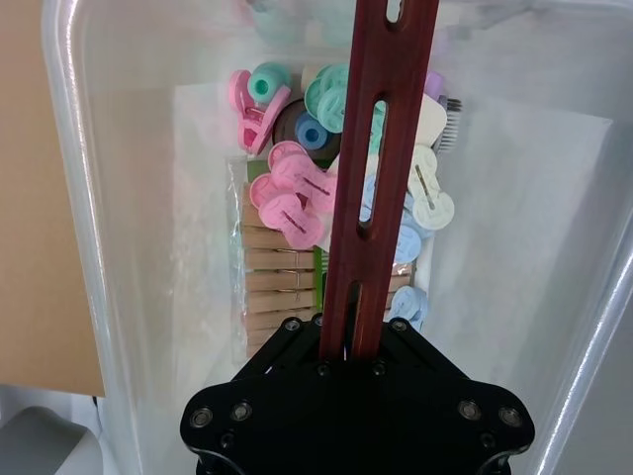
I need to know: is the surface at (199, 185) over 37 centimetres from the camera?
No.

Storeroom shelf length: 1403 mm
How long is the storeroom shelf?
The storeroom shelf is 1403 mm long.

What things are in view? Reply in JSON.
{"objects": ["translucent plastic tub", "pastel plastic clips", "wooden sticks or pegs", "small brush bristles", "dark red slotted bar", "black gripper body"]}

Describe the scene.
A camera looks down into a translucent plastic tub holding a pile of pastel plastic clips and a row of pale wooden pieces. A dark red slotted bar on a black gripper body reaches over the pile. A flat brown surface lies outside the tub on the left.

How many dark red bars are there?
There is one dark red bar.

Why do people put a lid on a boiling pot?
A lid keeps heat in, so the water boils faster and uses less energy.

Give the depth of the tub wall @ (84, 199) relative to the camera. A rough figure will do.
Approx. 13 centimetres.

